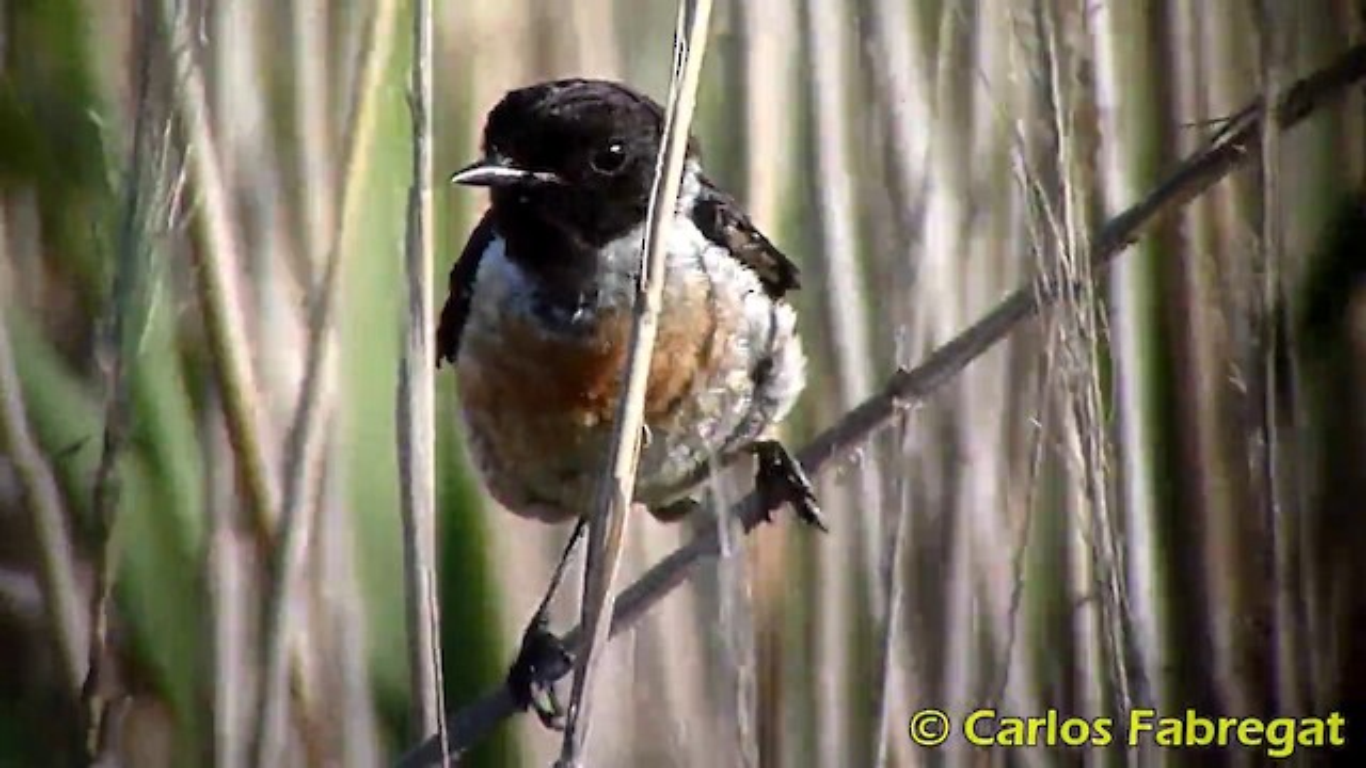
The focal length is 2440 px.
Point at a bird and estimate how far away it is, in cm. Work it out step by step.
Position in the image: (583, 327)
Edges: (558, 724), (577, 77)
Size in the image = √((577 − 558)² + (724 − 77)²) = 647 px
True size ≈ 10.8 cm
Distance = focal length × true size ÷ size in the image = 2440 × 10.8 ÷ 647 = 40.7 cm
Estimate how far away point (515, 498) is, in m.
0.406
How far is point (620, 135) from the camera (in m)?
0.397
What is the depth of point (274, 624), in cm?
38.1
